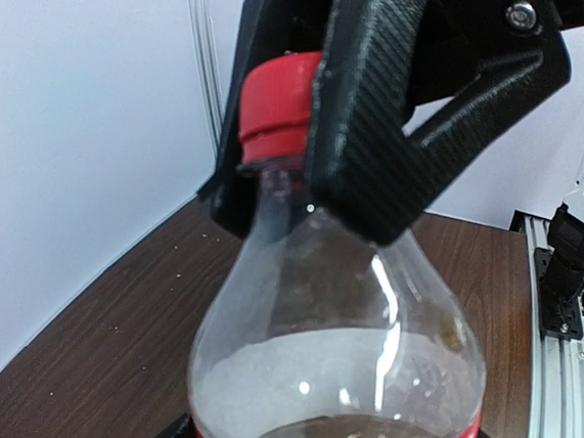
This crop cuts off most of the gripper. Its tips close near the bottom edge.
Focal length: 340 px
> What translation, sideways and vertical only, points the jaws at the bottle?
Go 0cm right and 5cm up.
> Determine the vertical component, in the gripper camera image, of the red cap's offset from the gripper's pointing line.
9cm up.
